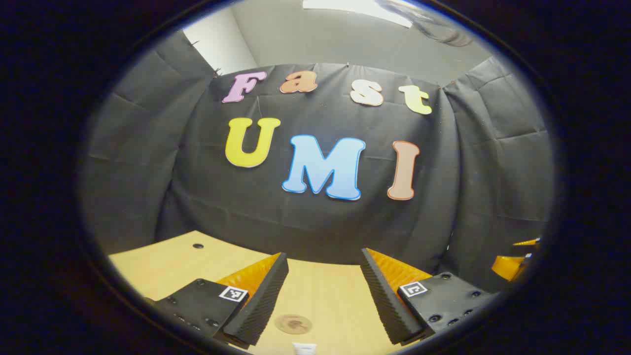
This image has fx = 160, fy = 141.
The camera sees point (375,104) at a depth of 70.4cm.
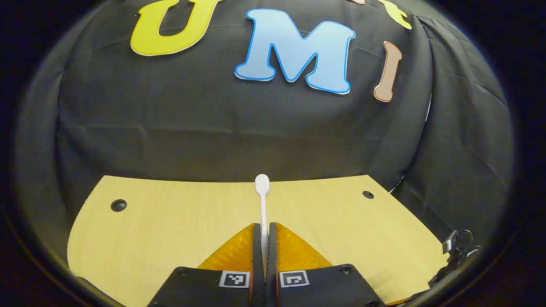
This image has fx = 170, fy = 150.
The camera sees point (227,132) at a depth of 51.2cm.
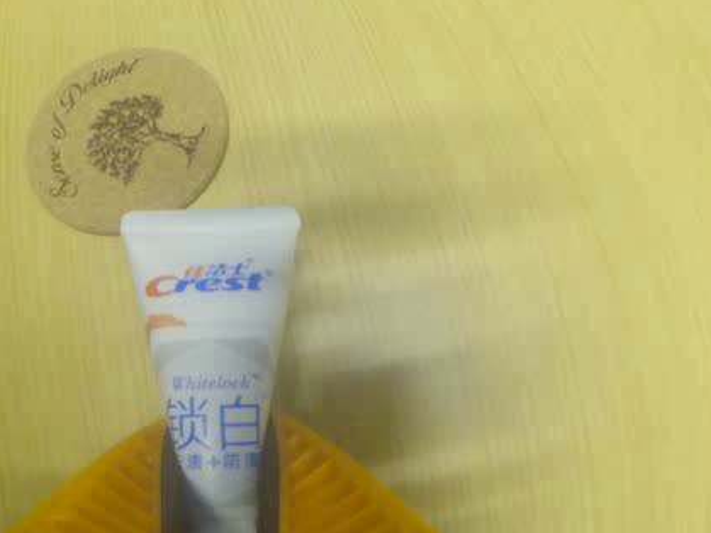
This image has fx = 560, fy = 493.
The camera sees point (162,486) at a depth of 11.0cm.
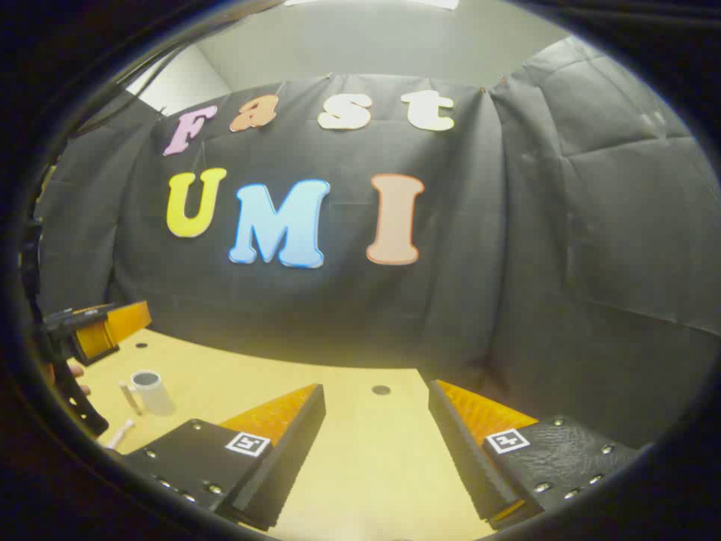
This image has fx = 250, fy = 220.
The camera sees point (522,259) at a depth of 58.6cm.
